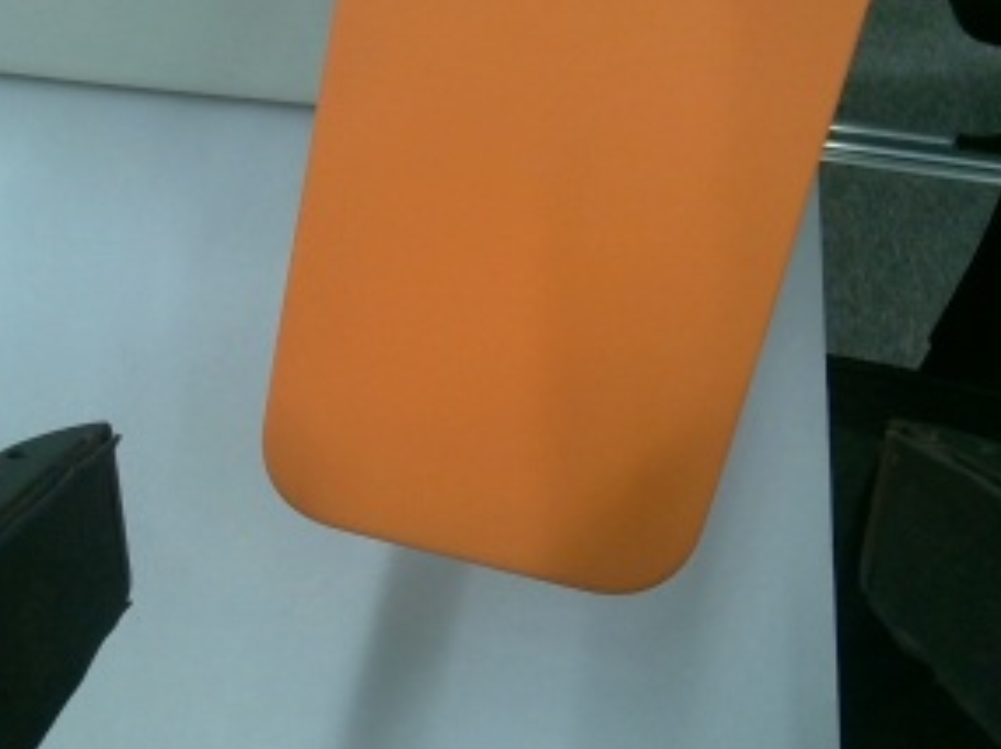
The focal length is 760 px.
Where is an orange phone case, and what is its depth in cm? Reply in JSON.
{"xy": [568, 131], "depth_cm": 11.1}
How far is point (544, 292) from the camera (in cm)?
11.6
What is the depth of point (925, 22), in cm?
127.6
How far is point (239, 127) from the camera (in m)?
0.276
